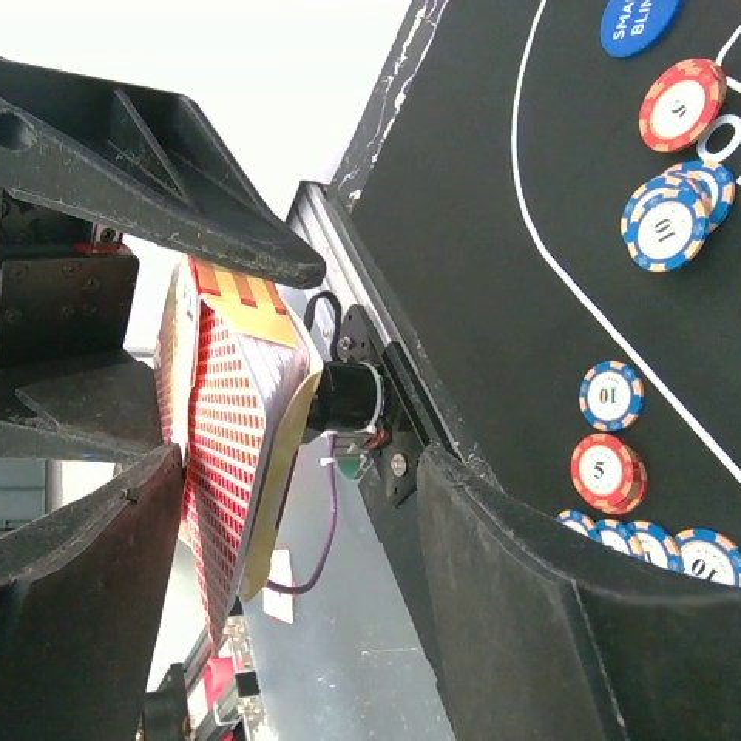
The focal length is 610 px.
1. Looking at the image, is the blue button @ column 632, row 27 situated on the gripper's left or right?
right
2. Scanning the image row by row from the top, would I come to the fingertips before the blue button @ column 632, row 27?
no
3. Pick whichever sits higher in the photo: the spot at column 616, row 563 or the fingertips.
the fingertips
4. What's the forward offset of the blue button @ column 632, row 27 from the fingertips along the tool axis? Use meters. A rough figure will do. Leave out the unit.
0.29
